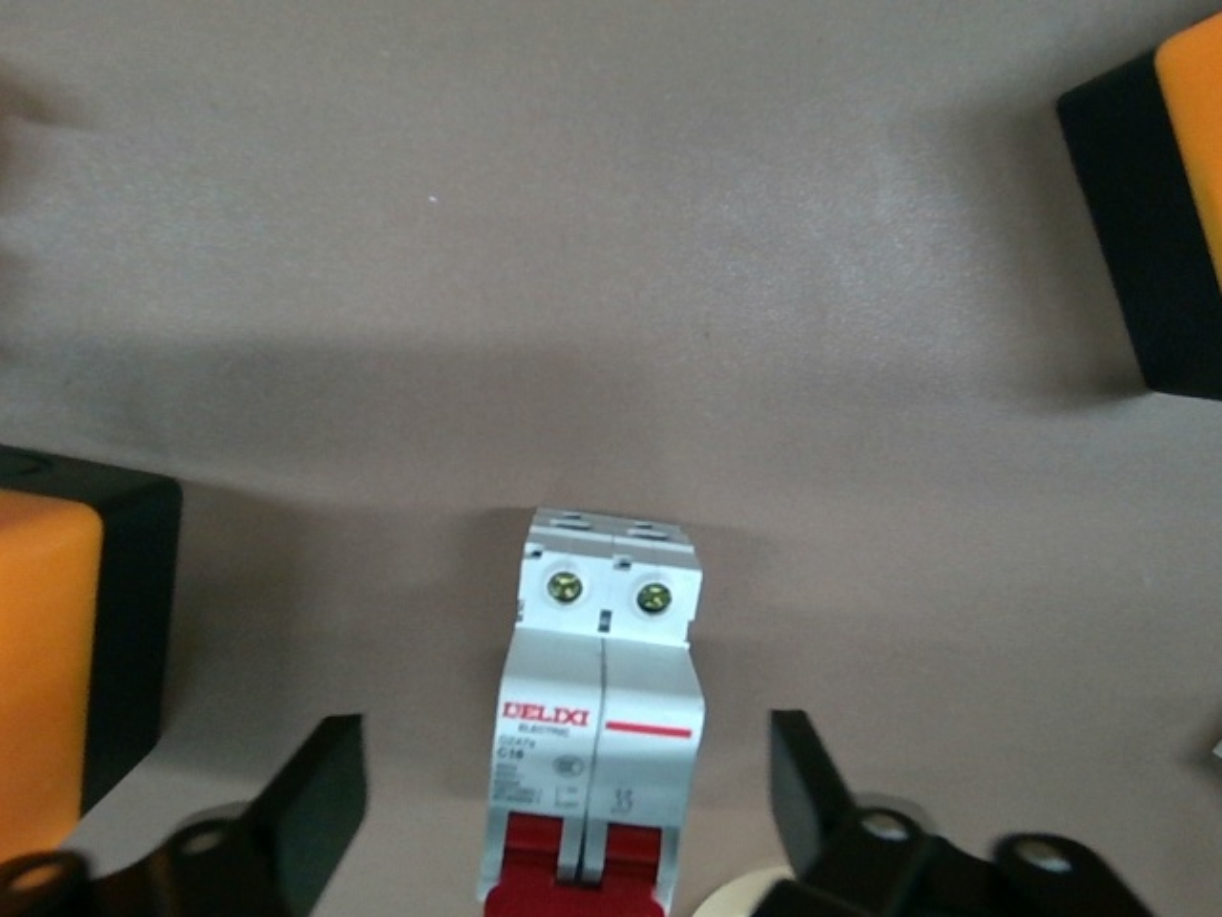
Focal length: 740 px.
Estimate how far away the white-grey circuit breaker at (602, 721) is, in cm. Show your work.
Real size ≈ 3.5 cm
Edge pixels: (498, 709), (700, 733)
Apparent size = √((700 − 498)² + (733 − 709)²) = 203 px
Distance = focal length × real size ÷ apparent size = 740 × 3.5 ÷ 203 = 12.8 cm
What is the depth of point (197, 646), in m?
0.191
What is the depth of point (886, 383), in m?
0.182
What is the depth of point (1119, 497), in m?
0.188
